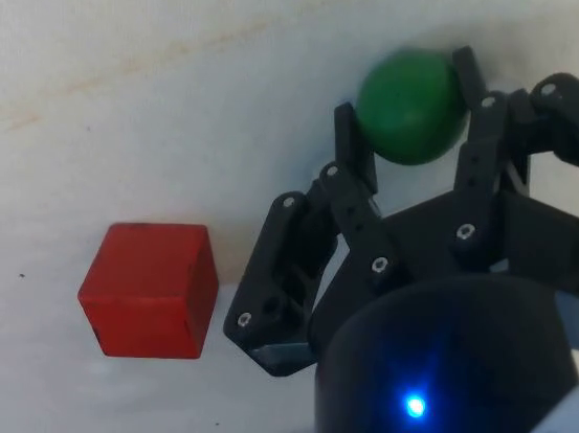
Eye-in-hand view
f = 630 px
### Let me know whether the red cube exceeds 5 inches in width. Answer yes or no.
no

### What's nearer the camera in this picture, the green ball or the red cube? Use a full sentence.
Between the green ball and the red cube, the lens is nearest to the green ball.

